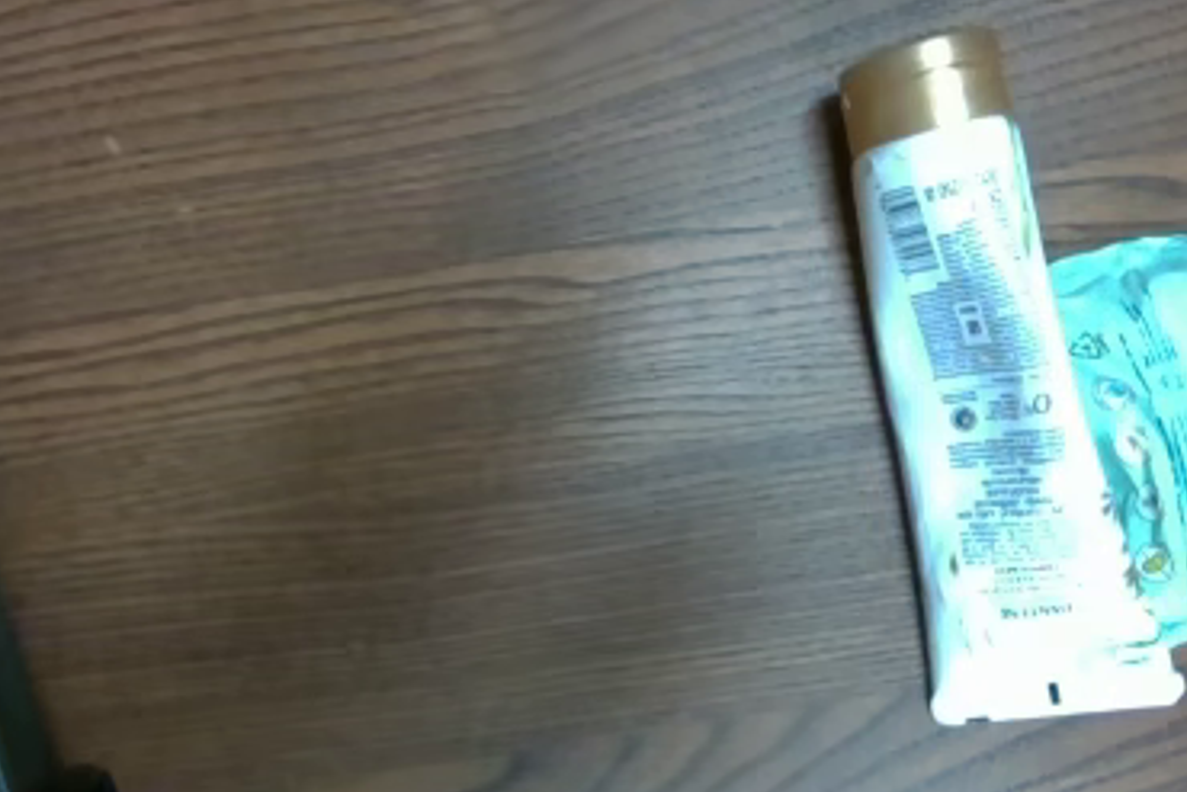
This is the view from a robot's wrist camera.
The z-distance from the camera to the gold cap at <922, 84> is 293 mm.
From one end to the other, the gold cap at <922, 84> is roughly 46 mm.
To grasp the gold cap at <922, 84>, the gripper must open about 25 mm.
